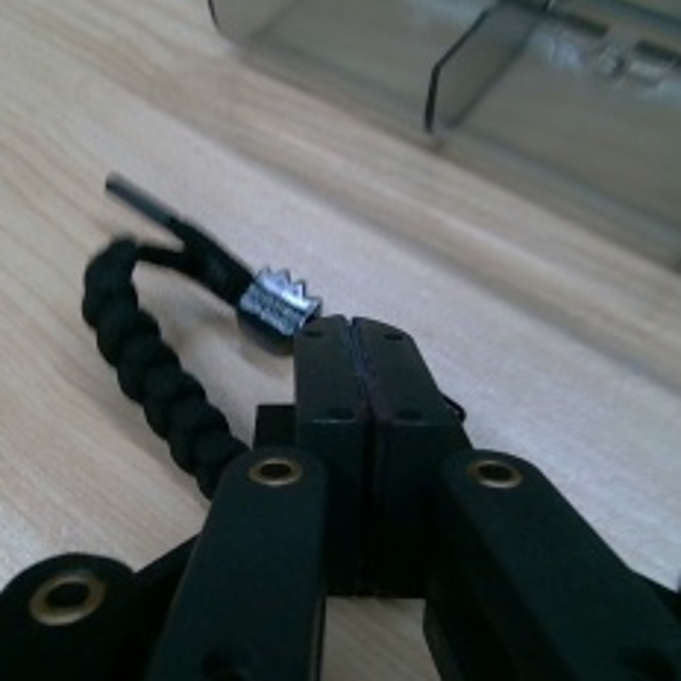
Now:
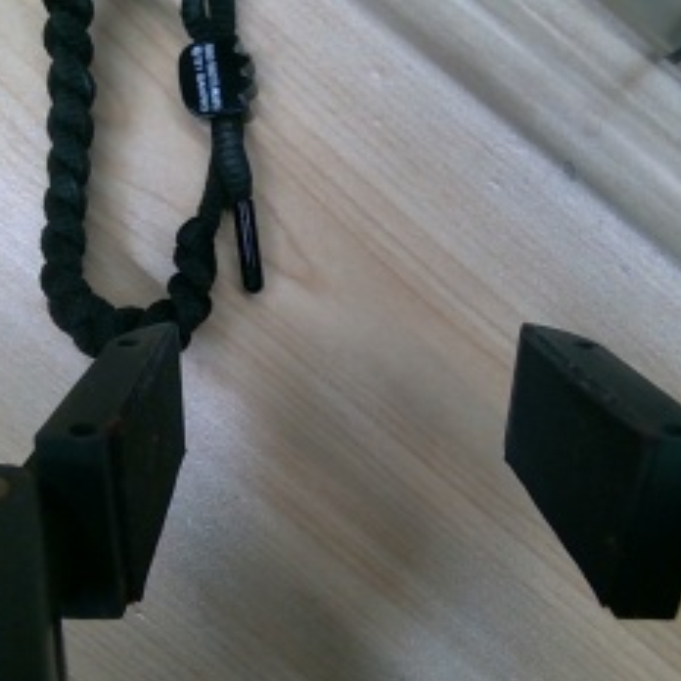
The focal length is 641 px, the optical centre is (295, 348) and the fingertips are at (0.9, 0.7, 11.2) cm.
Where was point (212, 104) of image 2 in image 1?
[286, 331]
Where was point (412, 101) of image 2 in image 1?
[459, 315]
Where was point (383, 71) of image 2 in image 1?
[427, 294]
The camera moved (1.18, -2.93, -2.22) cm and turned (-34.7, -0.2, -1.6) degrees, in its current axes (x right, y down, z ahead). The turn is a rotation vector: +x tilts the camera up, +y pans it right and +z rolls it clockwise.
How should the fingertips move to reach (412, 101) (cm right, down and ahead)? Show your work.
In image 1: (459, 315)
Lens distortion: small
Without the rotation = (459, 315) rotated by (34.7, 0.2, 1.6) degrees = (512, -140)
Shift in y = -140 - 101 = -241 px
Pixels from centre = -140 - 348 = -488 px
Depth = (focal length * move down - pixels from centre * move ahead) / shift = (641 * (-2.93) - (-488) * (-2.22)) / (-241) = (-1878.13 - 1083.36) / (-241) = -2961.49 / (-241) = 12.3 cm
Right of the camera = (x - centre x) * depth / focal length = (412 - 295) * 12.3 / 641 = 2.2 cm
Down from the camera = (y - centre y) * depth / focal length = (101 - 348) * 12.3 / 641 = -4.7 cm
From the fingertips = (right, down, depth) - fingertips = (2.2, -4.7, 12.3) - (0.9, 0.7, 11.2) = (1.3, -5.4, 1.1) cm
Would the fingertips close on that exact spot? no
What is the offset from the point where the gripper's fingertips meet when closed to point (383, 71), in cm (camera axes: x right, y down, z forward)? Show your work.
In image 1: (427, 294)
Lens distortion: small
Without the rotation = (427, 294) rotated by (34.7, 0.2, 1.6) degrees = (476, -175)
Shift in y = -175 - 71 = -246 px
Pixels from centre = -175 - 348 = -523 px
Depth = (focal length * move down - pixels from centre * move ahead) / shift = (641 * (-2.93) - (-523) * (-2.22)) / (-246) = (-1878.13 - 1161.06) / (-246) = -3039.19 / (-246) = 12.4 cm
Right of the camera = (x - centre x) * depth / focal length = (383 - 295) * 12.4 / 641 = 1.7 cm
Down from the camera = (y - centre y) * depth / focal length = (71 - 348) * 12.4 / 641 = -5.4 cm
From the fingertips = (right, down, depth) - fingertips = (1.7, -5.4, 12.4) - (0.9, 0.7, 11.2) = (0.8, -6.1, 1.2) cm
Would the fingertips close on that exact spot? no
